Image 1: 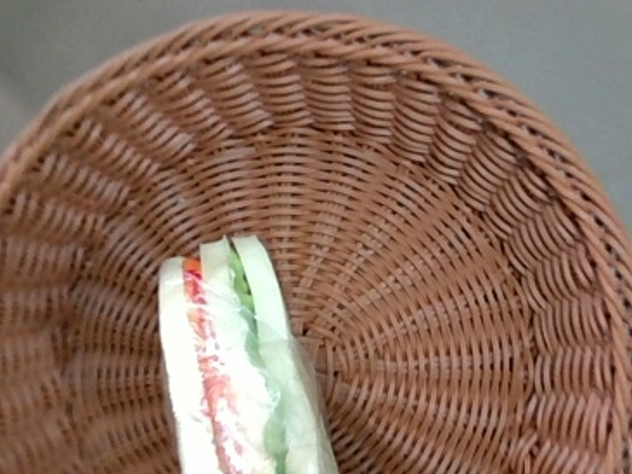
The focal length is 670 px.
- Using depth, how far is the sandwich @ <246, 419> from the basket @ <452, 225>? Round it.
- 14 cm
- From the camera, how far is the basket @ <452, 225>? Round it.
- 31 cm
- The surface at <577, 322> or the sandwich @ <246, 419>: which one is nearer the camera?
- The sandwich @ <246, 419>
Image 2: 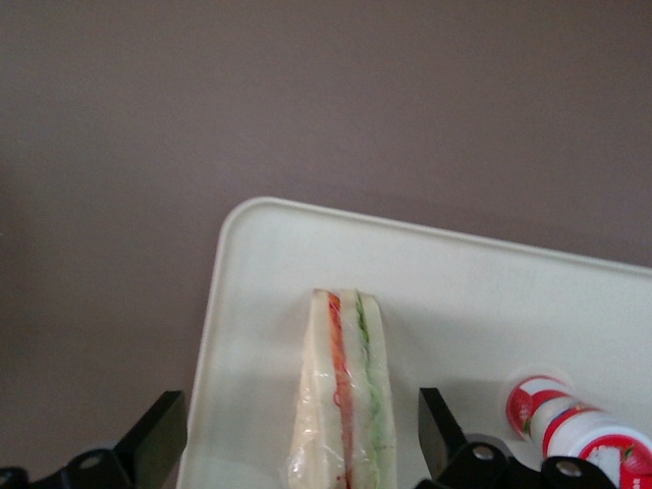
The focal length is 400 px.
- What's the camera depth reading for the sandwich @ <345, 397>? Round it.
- 23 cm
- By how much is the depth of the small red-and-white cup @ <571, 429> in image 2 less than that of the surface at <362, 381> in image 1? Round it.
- 8 cm
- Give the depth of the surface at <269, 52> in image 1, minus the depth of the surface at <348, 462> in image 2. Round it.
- 6 cm
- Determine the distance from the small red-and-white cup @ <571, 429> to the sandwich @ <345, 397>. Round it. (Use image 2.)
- 13 cm
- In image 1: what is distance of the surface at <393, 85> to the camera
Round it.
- 28 cm
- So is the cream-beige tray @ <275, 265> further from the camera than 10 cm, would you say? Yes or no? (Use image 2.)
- Yes
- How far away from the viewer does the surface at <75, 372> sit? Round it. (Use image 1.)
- 32 cm
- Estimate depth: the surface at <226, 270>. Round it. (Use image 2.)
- 29 cm
